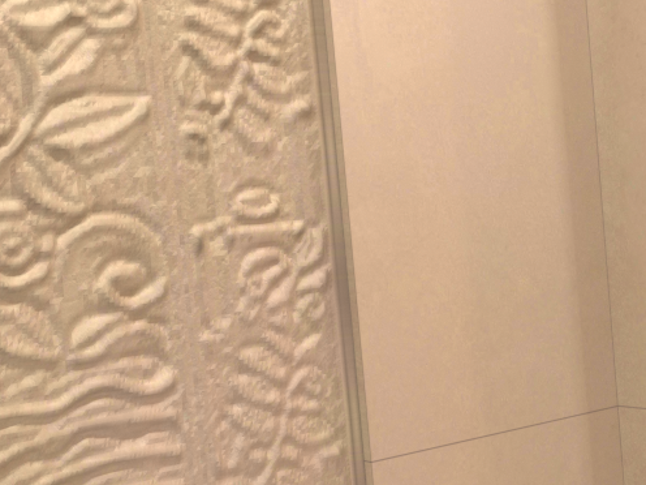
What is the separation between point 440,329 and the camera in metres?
1.44

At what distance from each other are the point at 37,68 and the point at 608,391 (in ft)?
2.89

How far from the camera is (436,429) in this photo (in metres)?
1.43

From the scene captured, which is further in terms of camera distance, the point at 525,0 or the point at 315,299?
the point at 525,0

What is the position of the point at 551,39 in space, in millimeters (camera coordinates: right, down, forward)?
(308, -272, 1557)

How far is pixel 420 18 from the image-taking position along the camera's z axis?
1.44 metres

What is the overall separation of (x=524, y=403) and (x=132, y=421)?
540mm

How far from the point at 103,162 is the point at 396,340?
414 millimetres

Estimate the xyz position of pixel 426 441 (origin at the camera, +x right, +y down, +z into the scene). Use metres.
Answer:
(0.13, 0.25, 1.42)

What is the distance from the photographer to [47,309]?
1.20m

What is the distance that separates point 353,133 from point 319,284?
0.60 ft

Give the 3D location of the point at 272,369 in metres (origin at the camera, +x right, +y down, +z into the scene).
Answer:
(-0.06, 0.15, 1.33)

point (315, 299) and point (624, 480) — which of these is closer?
point (315, 299)

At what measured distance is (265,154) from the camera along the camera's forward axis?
1343 mm

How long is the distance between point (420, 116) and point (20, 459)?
624 millimetres

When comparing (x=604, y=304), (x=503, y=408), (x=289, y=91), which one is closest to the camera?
(x=289, y=91)

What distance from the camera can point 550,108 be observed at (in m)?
1.55

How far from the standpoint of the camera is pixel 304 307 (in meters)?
1.36

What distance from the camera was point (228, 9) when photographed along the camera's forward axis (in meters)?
1.32

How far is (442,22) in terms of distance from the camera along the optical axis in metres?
1.46

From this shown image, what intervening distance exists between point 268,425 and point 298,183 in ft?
0.94

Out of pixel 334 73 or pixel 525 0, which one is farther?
pixel 525 0

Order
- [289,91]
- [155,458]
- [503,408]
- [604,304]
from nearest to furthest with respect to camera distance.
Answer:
[155,458]
[289,91]
[503,408]
[604,304]
